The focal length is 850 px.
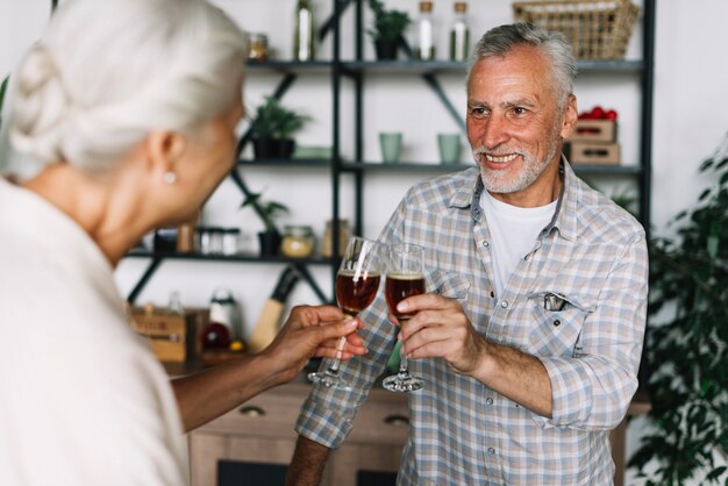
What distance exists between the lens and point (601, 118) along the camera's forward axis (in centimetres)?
361

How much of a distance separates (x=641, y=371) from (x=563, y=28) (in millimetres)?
1445

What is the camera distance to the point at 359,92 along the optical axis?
3.98m

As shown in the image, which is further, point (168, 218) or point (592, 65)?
point (592, 65)

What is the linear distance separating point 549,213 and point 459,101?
6.28 feet

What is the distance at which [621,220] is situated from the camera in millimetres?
1984

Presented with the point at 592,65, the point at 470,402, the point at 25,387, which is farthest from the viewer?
the point at 592,65

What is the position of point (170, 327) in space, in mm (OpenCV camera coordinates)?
(-875, 381, 3852)

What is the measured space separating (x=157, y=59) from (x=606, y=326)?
1236 millimetres

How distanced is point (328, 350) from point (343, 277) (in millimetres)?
160

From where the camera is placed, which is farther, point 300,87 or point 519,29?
point 300,87

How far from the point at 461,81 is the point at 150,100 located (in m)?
3.12

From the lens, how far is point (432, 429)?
200cm

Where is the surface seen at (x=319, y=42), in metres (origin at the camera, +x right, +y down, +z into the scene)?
(-0.21, -0.95, 4.03)

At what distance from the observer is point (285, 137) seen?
12.7 ft

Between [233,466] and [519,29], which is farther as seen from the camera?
[233,466]

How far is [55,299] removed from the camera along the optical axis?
2.84ft

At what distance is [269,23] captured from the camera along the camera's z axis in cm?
407

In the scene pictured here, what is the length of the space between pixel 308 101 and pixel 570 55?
2124 mm

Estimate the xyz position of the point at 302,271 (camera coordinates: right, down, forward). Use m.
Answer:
(-0.29, 0.14, 4.09)

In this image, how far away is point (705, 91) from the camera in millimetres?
3750

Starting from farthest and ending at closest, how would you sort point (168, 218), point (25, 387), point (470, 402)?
point (470, 402)
point (168, 218)
point (25, 387)

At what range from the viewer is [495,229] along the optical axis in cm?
211
